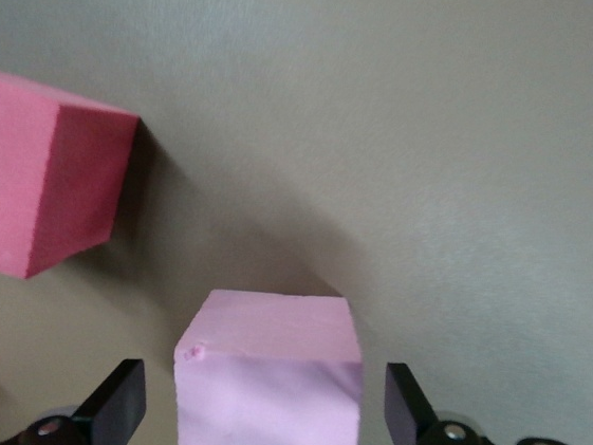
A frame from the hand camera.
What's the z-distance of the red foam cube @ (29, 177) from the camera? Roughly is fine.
approximately 127mm
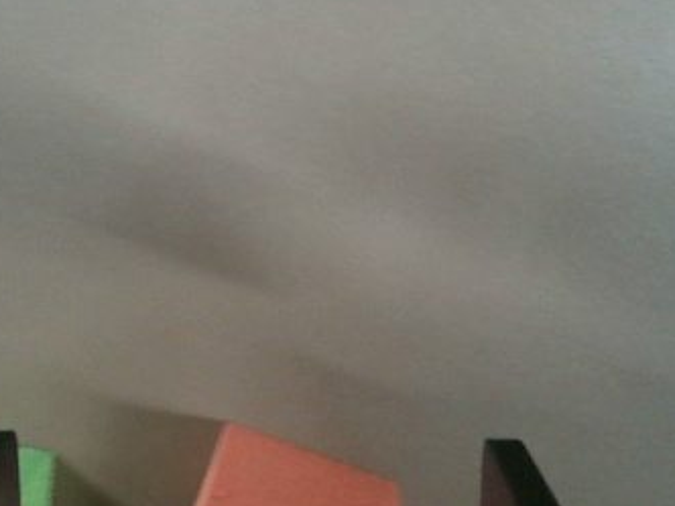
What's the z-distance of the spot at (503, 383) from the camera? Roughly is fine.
approximately 253mm
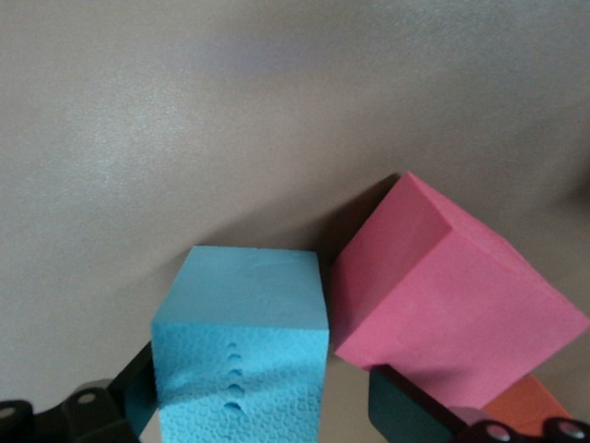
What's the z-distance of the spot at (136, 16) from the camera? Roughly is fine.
approximately 135mm
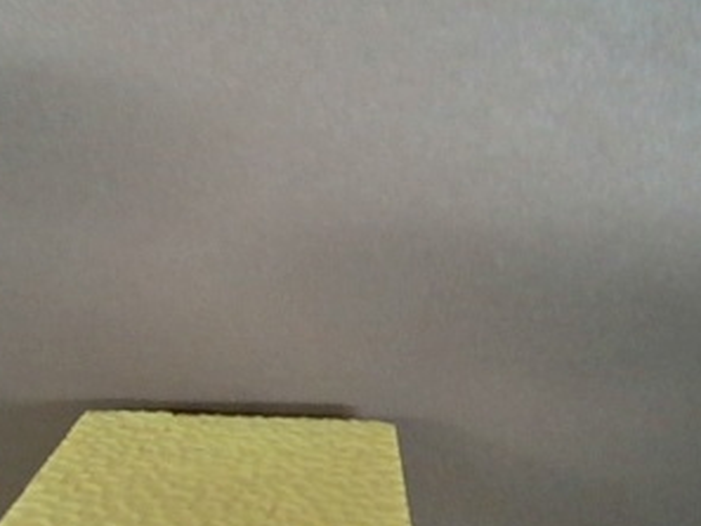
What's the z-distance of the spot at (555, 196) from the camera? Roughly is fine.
approximately 183mm
